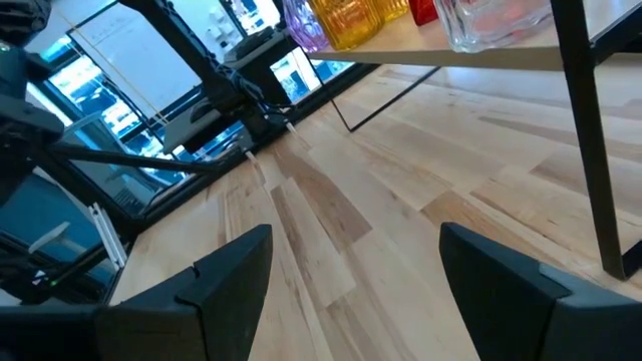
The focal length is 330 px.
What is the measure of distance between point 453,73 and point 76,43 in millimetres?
3394

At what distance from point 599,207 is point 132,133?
364.7cm

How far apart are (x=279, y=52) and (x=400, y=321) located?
1.014 meters

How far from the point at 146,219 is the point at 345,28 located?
0.630 m

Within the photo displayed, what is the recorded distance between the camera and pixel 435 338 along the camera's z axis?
0.216 metres

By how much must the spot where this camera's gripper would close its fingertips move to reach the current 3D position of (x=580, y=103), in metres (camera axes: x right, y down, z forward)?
(0.097, -0.052, 0.028)

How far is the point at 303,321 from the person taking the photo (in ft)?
0.940

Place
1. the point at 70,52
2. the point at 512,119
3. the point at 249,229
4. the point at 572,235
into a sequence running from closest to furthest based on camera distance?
the point at 572,235, the point at 512,119, the point at 249,229, the point at 70,52

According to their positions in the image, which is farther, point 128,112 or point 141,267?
point 128,112

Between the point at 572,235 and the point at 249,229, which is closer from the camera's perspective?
the point at 572,235

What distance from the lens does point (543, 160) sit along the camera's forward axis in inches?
11.21

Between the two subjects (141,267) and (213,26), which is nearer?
(141,267)

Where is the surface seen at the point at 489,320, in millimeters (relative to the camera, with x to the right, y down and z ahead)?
(40, 34, 80)

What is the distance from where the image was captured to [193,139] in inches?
40.75

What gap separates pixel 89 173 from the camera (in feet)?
2.177

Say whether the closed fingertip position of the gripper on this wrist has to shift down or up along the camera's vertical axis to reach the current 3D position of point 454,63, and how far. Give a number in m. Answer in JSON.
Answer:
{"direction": "up", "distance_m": 0.087}

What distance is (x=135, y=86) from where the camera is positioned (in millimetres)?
2970

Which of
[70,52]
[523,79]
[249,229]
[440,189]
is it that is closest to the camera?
[440,189]

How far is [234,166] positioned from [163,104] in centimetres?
280.1

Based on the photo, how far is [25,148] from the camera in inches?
11.25

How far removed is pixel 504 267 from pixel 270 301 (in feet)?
0.961

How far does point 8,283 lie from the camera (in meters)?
0.677

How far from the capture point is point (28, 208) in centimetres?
226.5

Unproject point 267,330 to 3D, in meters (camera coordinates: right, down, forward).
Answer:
(-0.056, 0.138, 0.301)

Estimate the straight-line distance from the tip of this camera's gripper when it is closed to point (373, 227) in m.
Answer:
0.229

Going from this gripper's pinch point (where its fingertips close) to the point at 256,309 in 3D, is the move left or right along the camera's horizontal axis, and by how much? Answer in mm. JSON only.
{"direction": "left", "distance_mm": 30}

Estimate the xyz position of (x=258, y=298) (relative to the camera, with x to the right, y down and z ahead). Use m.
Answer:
(-0.019, 0.032, 0.090)
